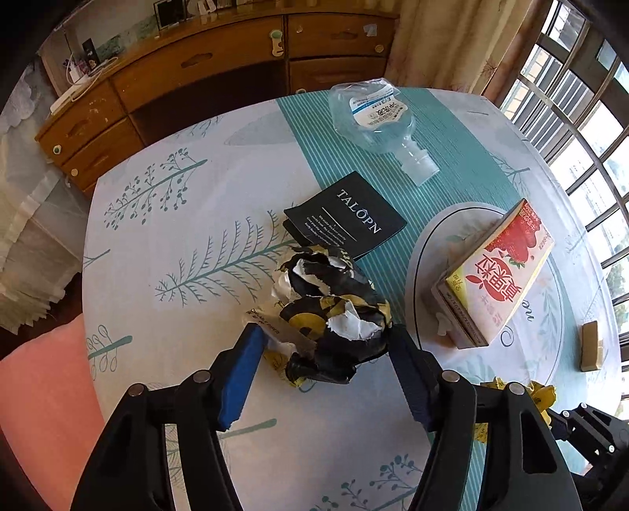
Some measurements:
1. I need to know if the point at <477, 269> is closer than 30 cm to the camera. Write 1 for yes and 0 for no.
1
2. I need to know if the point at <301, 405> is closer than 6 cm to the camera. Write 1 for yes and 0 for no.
0
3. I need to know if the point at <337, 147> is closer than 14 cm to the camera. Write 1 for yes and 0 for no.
0
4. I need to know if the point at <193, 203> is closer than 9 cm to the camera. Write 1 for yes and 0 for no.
0
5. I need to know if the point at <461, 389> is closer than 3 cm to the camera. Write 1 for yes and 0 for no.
0
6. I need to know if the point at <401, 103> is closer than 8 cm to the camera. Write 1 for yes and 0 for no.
0
